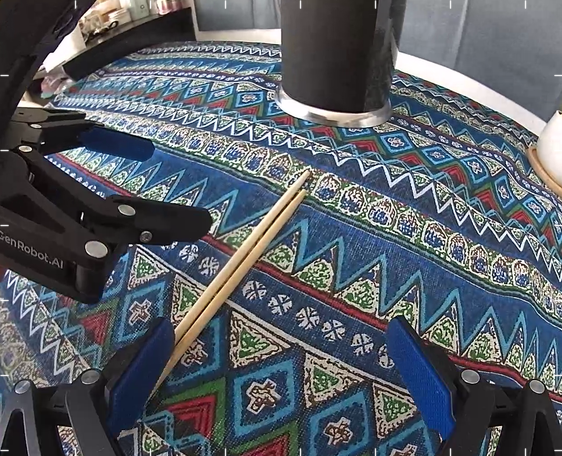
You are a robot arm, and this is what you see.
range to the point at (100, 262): 0.063 metres
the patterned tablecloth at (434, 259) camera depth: 0.142 metres
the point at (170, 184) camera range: 0.182 metres
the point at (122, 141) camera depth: 0.168 metres
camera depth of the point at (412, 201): 0.167 metres
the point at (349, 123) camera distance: 0.221 metres
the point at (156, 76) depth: 0.329 metres
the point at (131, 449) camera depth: 0.081 metres
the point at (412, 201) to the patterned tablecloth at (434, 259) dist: 0.043 metres
